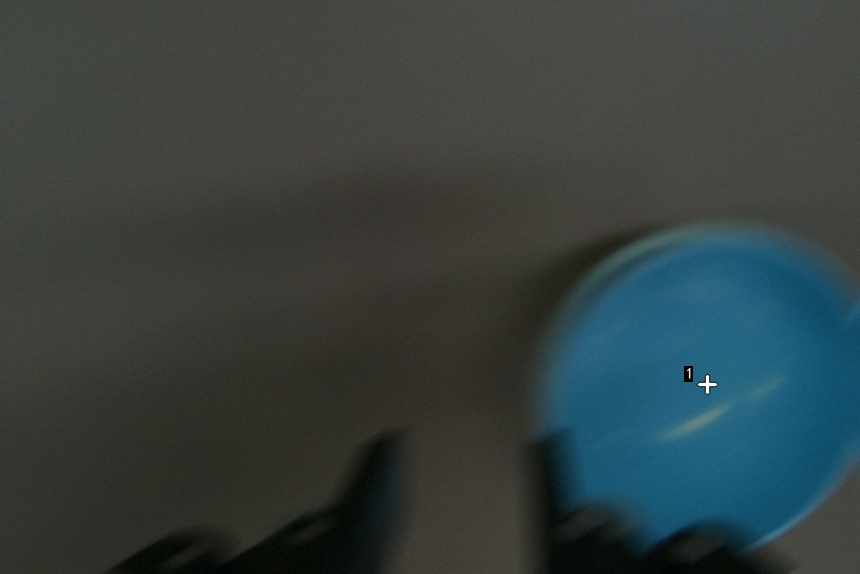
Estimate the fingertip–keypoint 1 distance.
18.5 centimeters

